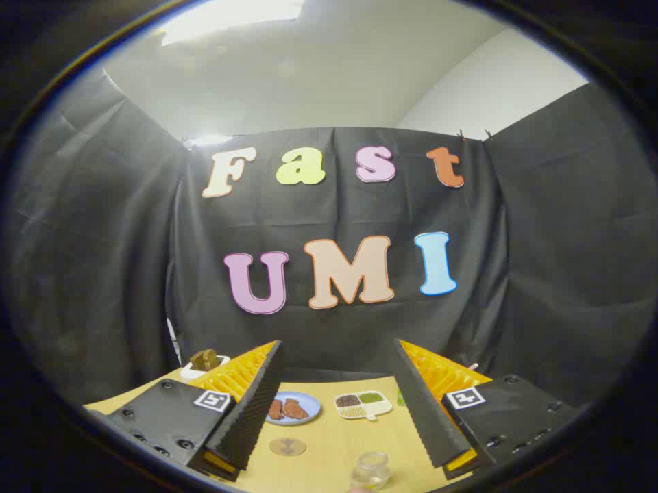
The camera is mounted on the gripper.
[request] please estimate depth for the surface at 491,252
[reply] 828 millimeters.
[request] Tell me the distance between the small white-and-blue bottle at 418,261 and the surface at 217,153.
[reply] Not in frame.
[request] The surface at 241,218 — depth?
[reply] 994 millimeters.
